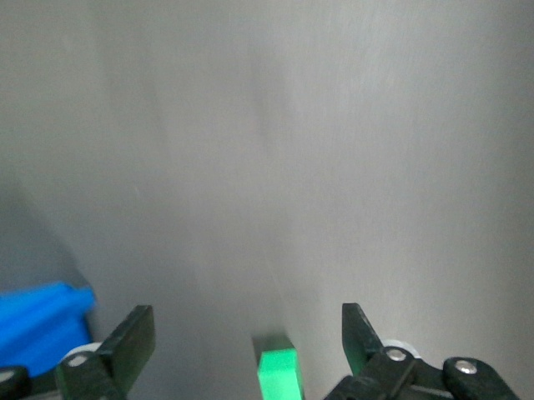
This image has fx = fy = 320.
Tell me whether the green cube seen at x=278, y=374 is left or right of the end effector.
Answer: right
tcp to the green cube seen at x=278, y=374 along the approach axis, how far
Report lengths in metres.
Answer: 0.117 m
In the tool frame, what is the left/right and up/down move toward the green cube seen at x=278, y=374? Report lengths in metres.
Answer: right by 0.018 m and down by 0.102 m
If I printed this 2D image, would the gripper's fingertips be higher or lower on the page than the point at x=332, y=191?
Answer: lower
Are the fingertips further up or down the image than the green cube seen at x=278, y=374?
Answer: up
